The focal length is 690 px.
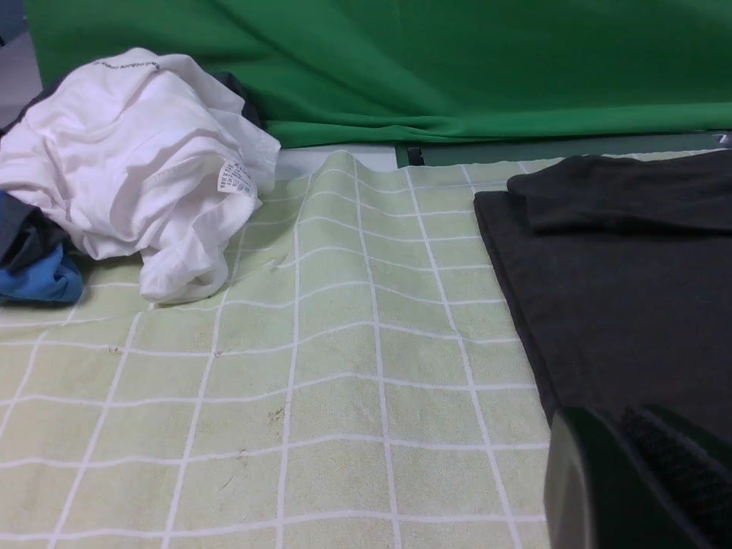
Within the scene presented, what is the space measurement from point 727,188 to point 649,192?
6.1cm

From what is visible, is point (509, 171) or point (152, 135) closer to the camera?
point (152, 135)

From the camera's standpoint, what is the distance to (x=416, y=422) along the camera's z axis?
0.332 metres

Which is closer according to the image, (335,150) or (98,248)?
(98,248)

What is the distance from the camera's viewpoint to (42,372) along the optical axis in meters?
0.360

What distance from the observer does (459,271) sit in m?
0.448

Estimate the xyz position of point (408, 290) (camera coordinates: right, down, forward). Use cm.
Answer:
(2.6, 1.0, 42.6)

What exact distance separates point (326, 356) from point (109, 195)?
7.15 inches

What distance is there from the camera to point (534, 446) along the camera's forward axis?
1.047ft

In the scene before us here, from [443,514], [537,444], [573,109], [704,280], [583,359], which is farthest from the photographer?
[573,109]

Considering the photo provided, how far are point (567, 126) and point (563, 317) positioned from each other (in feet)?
0.921

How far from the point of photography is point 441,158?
59.7cm

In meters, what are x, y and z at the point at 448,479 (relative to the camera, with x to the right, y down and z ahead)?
(0.036, 0.090, 0.303)

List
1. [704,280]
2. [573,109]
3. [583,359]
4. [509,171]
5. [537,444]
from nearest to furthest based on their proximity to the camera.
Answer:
[537,444], [583,359], [704,280], [509,171], [573,109]

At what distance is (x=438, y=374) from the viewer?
0.362 meters

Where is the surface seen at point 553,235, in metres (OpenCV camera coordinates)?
(0.124, -0.025, 0.462)

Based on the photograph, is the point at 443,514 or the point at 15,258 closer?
the point at 443,514

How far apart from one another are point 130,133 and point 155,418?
0.207 m

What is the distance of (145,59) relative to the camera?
503 millimetres

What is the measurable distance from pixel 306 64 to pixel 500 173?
0.195 meters

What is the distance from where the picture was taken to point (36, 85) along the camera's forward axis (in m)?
0.807

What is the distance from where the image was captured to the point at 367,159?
601mm

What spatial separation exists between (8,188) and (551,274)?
1.130 feet
